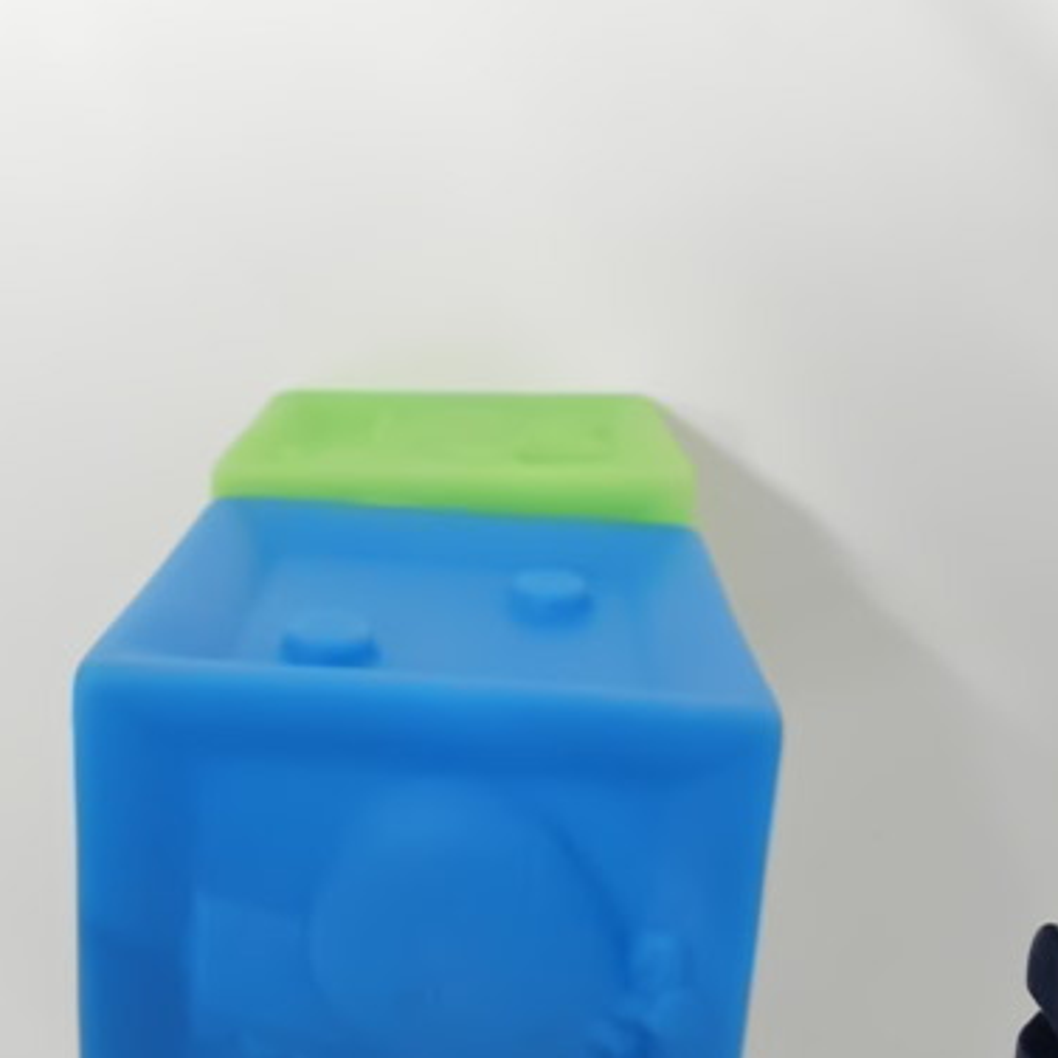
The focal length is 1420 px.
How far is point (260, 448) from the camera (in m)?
0.167
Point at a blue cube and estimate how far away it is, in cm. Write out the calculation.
Pixel: (426, 772)
Edges: (80, 865), (757, 897)
Size in the image = √((757 - 80)² + (897 - 865)²) = 678 px
Real size ≈ 5.3 cm
Distance from the camera = focal length × real size / size in the image = 1420 × 5.3 / 678 = 11.1 cm
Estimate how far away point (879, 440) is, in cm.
20.5
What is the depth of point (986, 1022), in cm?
23.1
